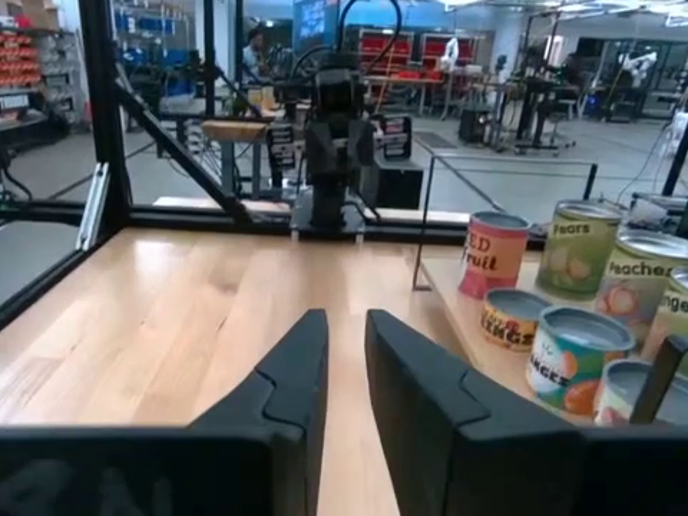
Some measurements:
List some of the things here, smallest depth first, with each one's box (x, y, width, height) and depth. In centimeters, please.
- tin can: [526, 307, 109, 109]; 33.4 cm
- tin can: [480, 288, 70, 63]; 41.3 cm
- tin can: [459, 212, 71, 88]; 48.4 cm
- tin can: [536, 201, 86, 99]; 49.3 cm
- wooden workbench: [421, 252, 171, 172]; 56.9 cm
- metal shelving unit: [420, 33, 57, 36]; 521.6 cm

